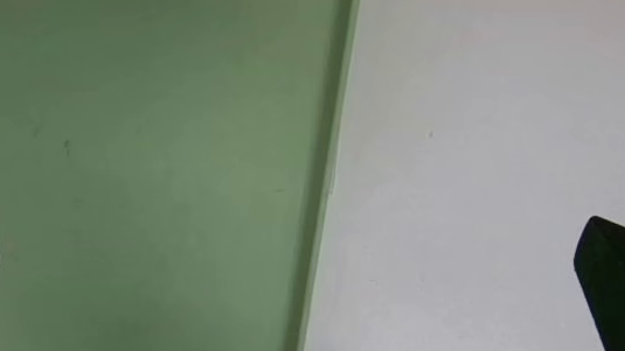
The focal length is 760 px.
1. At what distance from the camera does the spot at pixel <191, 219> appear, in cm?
The camera is 31.8 cm from the spot at pixel <191, 219>.
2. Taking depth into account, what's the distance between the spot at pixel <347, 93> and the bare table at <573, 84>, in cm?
That's roughly 9.4 cm.
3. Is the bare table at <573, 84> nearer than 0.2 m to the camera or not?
no
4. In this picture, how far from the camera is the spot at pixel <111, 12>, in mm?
I'd say 311 mm.
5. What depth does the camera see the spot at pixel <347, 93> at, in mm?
Roughly 326 mm.
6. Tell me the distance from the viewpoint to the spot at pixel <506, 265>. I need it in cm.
It's 33.8 cm away.
